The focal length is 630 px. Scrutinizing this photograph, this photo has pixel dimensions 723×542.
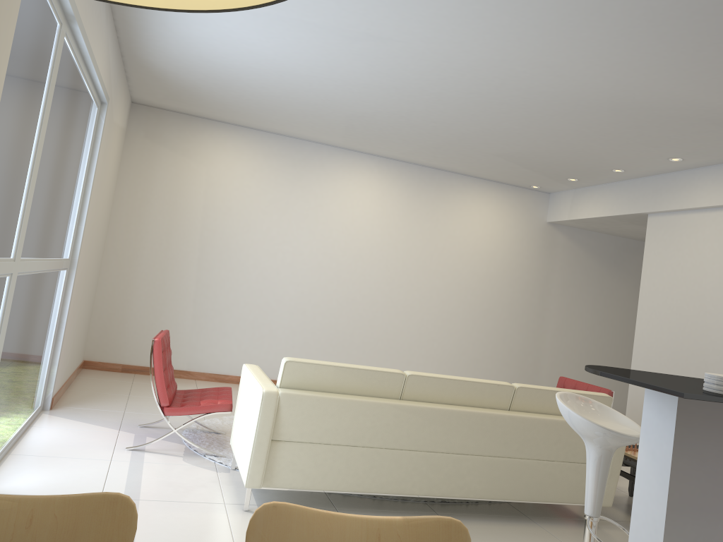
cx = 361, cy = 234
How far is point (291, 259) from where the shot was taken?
801cm

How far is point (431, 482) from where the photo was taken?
13.0 ft

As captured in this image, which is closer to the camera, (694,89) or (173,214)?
(694,89)

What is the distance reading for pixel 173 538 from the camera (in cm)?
318

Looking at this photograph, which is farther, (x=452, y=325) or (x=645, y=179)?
(x=452, y=325)

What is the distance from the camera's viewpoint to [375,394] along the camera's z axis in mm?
3882

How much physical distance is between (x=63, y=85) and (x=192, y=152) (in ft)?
12.7

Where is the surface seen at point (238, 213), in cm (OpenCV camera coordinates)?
(-154, -26, 783)

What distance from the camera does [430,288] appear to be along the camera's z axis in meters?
8.56

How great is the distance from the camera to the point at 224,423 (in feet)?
18.5

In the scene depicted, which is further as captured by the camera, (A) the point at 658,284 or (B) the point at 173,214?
(B) the point at 173,214

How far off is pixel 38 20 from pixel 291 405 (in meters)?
2.41

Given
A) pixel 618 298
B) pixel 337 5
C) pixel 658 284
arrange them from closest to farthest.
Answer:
1. pixel 337 5
2. pixel 658 284
3. pixel 618 298

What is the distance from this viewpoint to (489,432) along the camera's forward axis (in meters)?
4.03

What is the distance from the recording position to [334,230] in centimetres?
820

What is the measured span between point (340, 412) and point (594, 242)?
679 cm

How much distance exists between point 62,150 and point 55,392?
236 cm

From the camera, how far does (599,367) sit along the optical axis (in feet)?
9.00

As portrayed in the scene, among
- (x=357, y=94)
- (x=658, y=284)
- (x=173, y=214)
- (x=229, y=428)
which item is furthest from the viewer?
(x=173, y=214)

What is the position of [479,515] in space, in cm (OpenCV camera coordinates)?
(80, 191, 423)

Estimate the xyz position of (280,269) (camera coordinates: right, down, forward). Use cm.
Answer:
(-103, 45, 796)

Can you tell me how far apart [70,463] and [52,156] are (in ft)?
6.47

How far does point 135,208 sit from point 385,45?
419 centimetres
